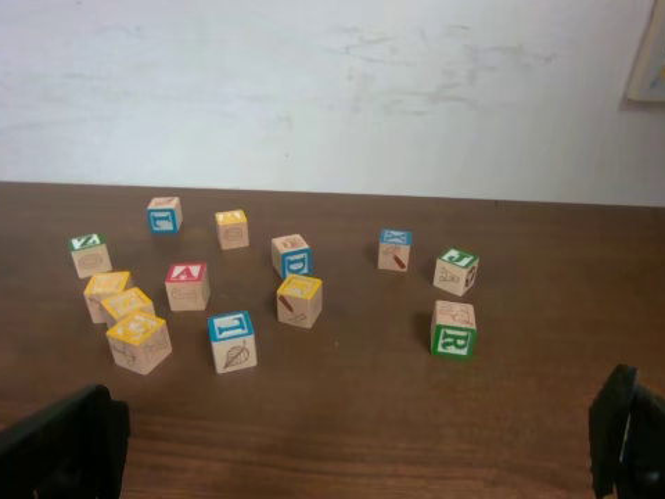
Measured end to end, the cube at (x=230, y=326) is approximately 4.2 cm.
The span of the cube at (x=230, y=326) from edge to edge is 2.9 cm.
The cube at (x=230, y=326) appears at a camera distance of 32.9 cm.
